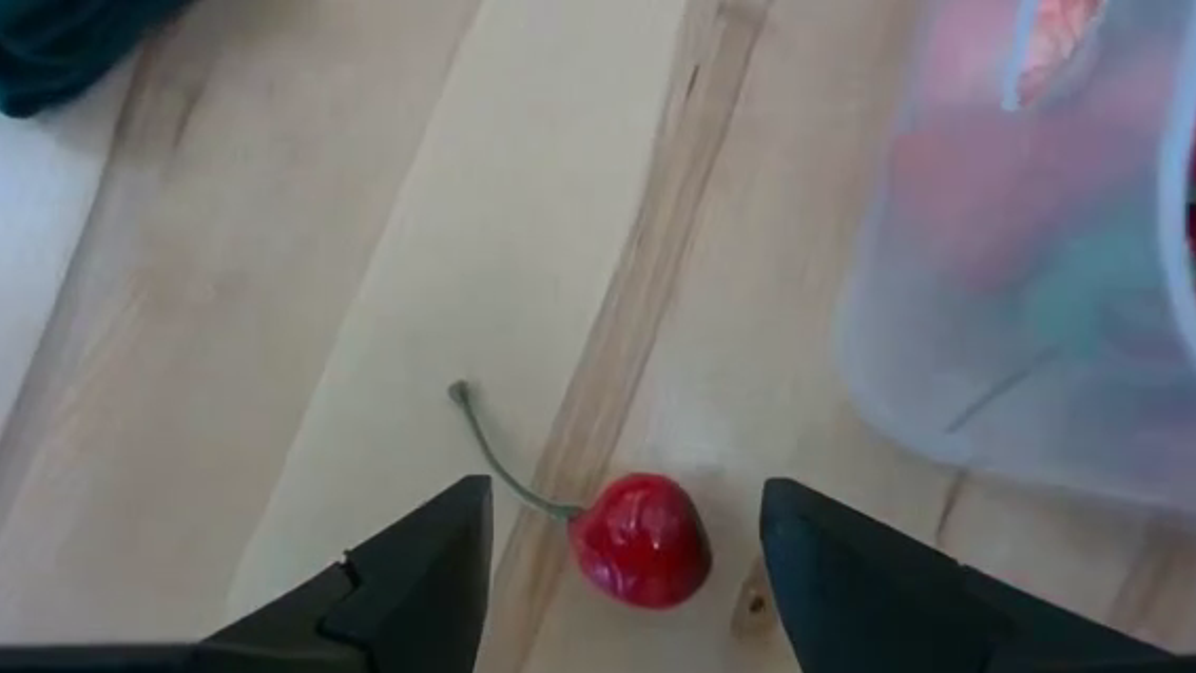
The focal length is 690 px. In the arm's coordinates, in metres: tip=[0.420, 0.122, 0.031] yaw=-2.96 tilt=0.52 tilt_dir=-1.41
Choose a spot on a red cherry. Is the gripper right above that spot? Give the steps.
Red cherry: pixel (644, 541)
Where the gripper would land: (624, 506)
Error right in the image ≈ 0.003 m
Error up in the image ≈ -0.006 m
Image right, in the arm's axes = (cos(yaw), sin(yaw)) = (cos(-2.96), sin(-2.96)) = (-0.984, -0.181)
Image up, in the arm's axes = (-sin(yaw), cos(yaw)) = (0.181, -0.984)
Move = error right * image right + error up * image up = 0.003 * (-0.984, -0.181) + (-0.006) * (0.181, -0.984) = (-0.004, 0.005) m
Target = tip + move = (0.420, 0.122) + (-0.004, 0.005) = (0.416, 0.127) m
Distance to move = sqrt((-0.004)^2 + 0.005^2) = 0.006 m
Lined up (within 0.02 m)? 0.006 < 0.02, so yes
